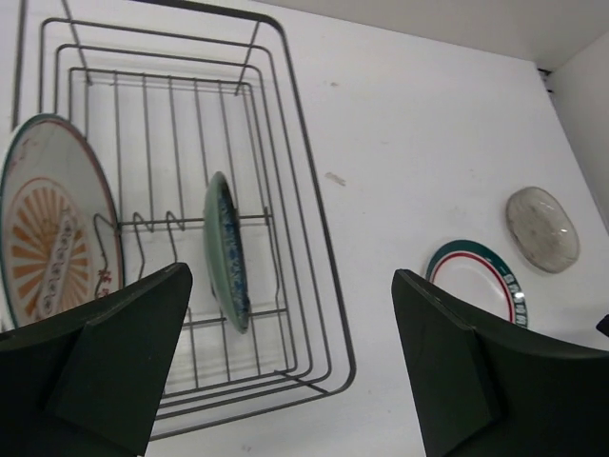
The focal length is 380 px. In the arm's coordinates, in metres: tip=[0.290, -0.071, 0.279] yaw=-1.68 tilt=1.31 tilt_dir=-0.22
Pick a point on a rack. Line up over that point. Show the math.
Rack: at (172, 109)
Going straight down, the gripper lands at: (206, 345)
Offset right in the picture ≈ -0.072 m
Offset up in the picture ≈ 0.279 m
Picture right, in the arm's axes = (cos(yaw), sin(yaw)) = (cos(-1.68), sin(-1.68)) = (-0.109, -0.994)
Picture up, in the arm's axes = (-sin(yaw), cos(yaw)) = (0.994, -0.109)
Move = offset right × picture right + offset up × picture up = -0.072 × (-0.109, -0.994) + 0.279 × (0.994, -0.109) = (0.285, 0.041) m
New position = tip + move = (0.290, -0.071) + (0.285, 0.041) = (0.575, -0.030) m
Length of the move = √(0.285² + 0.041²) = 0.288 m
Already lined up (within 0.02 m)? 0.288 ≥ 0.02, so no
